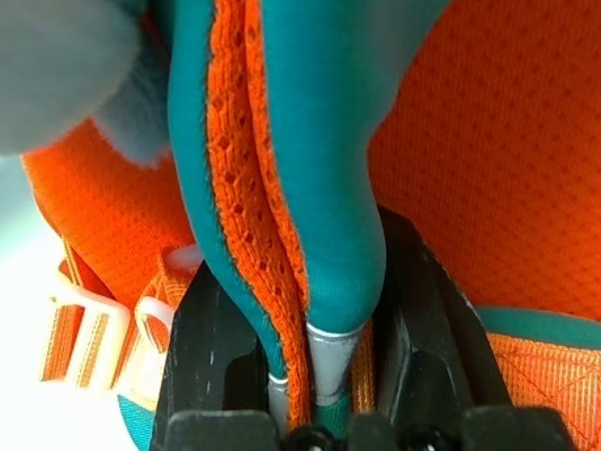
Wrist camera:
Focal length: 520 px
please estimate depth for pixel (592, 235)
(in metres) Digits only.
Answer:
0.119
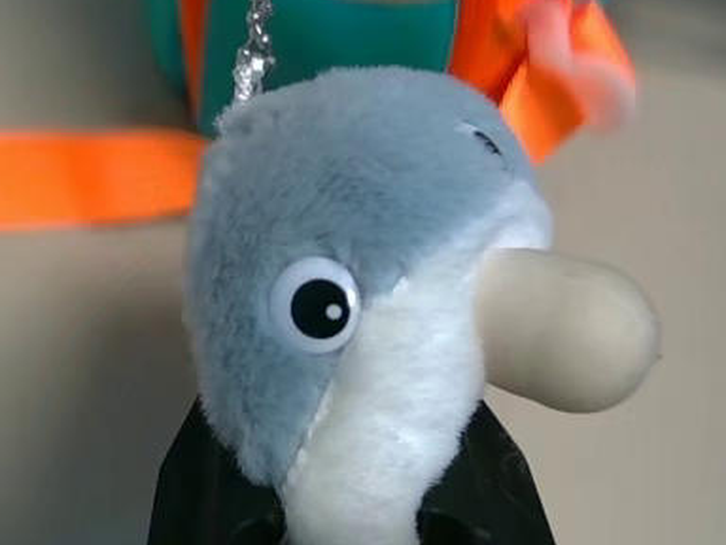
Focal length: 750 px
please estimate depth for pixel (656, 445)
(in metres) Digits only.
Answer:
0.234
